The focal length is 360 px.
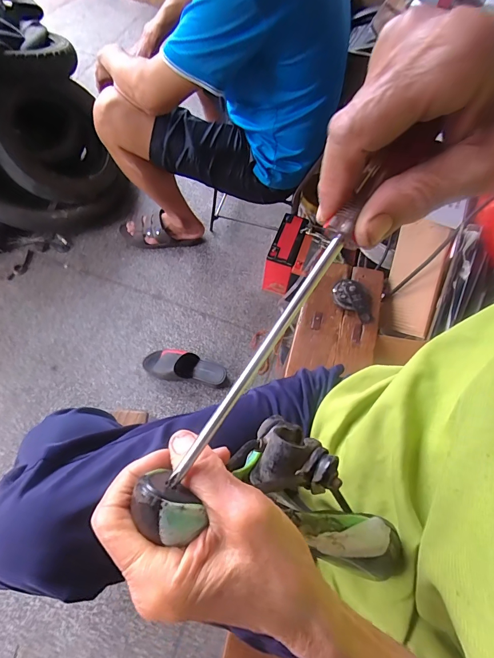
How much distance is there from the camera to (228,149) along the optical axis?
935 mm

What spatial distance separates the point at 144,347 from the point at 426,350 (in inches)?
33.21

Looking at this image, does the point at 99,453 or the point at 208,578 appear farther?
the point at 99,453

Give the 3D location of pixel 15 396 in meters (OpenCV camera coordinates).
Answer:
(-0.629, 0.184, 0.983)

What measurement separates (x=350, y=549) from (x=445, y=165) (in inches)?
9.80

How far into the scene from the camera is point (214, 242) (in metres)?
1.274

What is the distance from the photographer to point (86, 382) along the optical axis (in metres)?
1.013

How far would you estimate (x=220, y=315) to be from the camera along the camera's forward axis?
112.5cm

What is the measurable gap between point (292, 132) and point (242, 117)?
13.3 cm

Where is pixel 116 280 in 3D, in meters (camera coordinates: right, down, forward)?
(-0.416, -0.154, 1.157)

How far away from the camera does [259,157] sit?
3.026 feet

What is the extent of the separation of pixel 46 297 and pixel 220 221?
619mm

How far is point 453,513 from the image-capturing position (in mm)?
256

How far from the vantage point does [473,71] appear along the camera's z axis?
0.395 feet

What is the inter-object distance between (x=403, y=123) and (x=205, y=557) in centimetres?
19.8

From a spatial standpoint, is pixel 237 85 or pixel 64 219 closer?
pixel 237 85

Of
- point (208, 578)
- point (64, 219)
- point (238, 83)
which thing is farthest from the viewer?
point (64, 219)

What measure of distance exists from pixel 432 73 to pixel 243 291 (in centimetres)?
105.9

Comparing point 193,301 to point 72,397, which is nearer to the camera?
point 72,397

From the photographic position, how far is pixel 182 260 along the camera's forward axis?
1.225 m

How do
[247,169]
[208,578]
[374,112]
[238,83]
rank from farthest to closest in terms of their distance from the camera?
[247,169]
[238,83]
[208,578]
[374,112]

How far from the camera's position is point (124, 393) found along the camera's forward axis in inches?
39.28

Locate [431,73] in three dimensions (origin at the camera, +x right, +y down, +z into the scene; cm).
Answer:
(6.1, -8.5, 12.0)
